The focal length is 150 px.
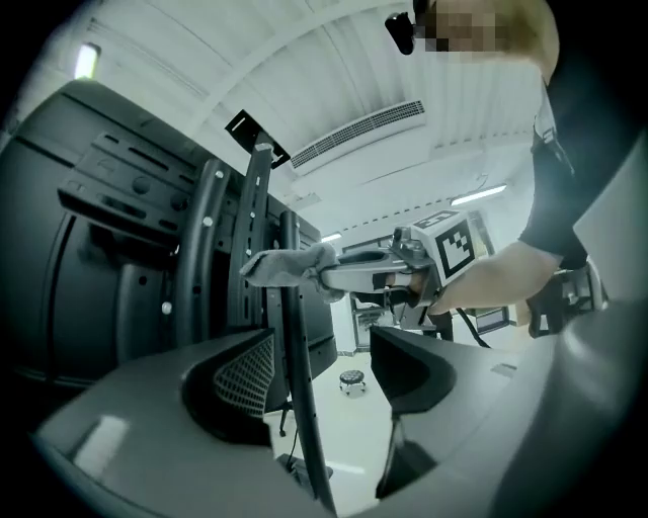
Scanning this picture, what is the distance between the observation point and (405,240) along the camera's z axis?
192mm

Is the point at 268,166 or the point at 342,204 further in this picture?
the point at 342,204

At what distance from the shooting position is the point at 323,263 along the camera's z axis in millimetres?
178

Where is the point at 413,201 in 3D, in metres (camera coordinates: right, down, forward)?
(1.883, -1.112, 2.834)

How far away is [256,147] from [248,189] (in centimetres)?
17.0

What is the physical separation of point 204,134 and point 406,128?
2.033m

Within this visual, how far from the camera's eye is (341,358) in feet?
10.096

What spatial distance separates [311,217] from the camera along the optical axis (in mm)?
3045

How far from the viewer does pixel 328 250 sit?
0.178 meters

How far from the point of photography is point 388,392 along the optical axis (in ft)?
0.210

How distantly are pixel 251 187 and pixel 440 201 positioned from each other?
389.7cm

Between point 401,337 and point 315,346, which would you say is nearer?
point 401,337

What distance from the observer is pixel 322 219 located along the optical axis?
10.450 ft

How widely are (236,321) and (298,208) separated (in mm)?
2428

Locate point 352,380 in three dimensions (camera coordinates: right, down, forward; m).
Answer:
(0.392, 1.670, 1.673)

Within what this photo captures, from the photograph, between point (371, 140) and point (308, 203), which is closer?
point (371, 140)

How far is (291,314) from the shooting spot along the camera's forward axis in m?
0.314
